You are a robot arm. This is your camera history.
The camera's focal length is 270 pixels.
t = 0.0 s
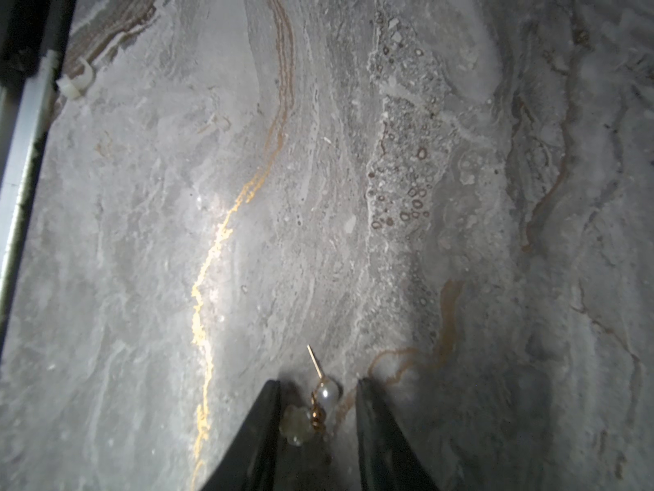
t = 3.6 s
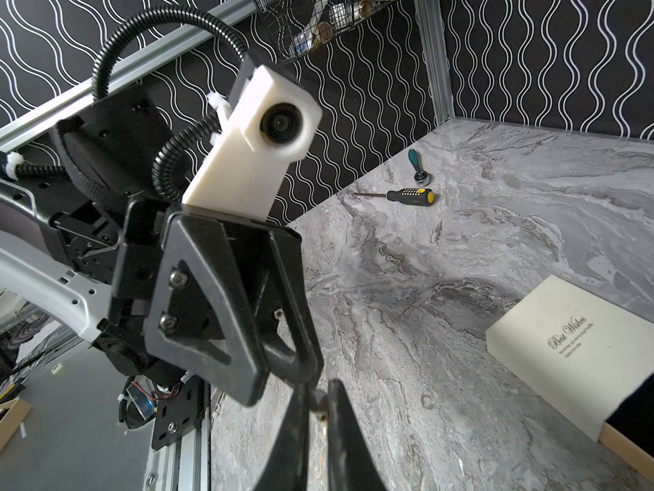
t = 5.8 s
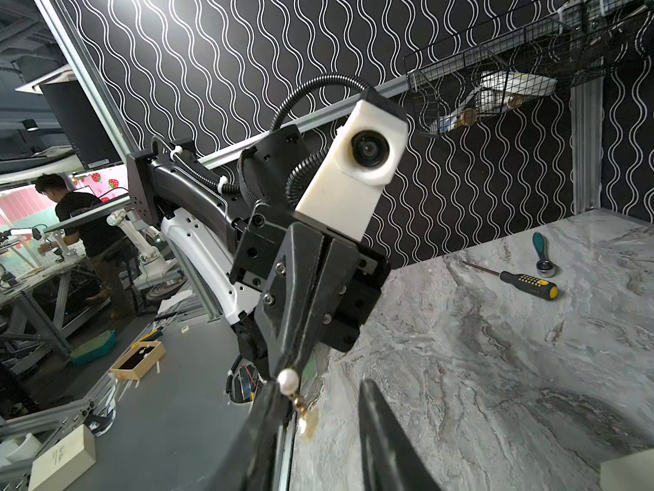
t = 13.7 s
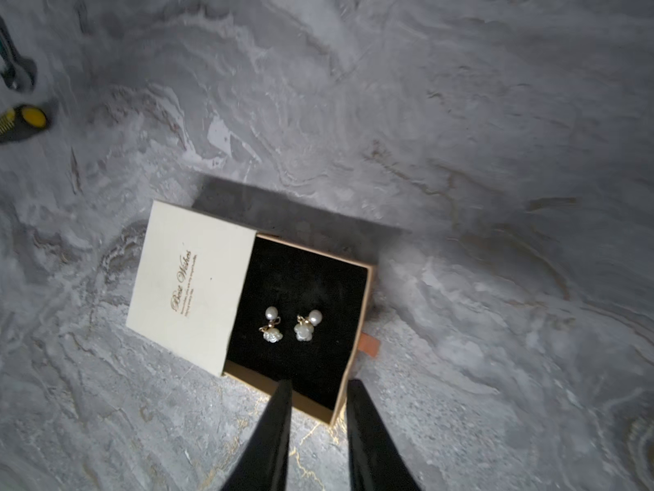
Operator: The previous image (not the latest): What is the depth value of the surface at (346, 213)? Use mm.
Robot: 182 mm
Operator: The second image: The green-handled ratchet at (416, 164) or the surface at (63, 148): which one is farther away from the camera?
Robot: the green-handled ratchet at (416, 164)
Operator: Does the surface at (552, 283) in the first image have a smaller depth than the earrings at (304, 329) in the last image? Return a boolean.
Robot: true
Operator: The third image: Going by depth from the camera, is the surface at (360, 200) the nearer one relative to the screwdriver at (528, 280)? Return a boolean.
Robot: true
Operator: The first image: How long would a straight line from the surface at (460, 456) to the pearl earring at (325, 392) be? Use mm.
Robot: 51 mm
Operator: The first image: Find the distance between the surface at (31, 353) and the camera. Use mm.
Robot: 99 mm
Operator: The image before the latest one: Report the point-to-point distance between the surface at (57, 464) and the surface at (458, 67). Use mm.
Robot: 1063 mm
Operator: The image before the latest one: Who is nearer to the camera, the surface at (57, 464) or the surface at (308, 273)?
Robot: the surface at (308, 273)
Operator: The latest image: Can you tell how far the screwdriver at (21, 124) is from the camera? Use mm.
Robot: 277 mm
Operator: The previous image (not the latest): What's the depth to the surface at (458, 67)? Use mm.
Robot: 606 mm
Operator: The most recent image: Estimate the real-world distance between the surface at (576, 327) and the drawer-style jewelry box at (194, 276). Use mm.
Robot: 225 mm
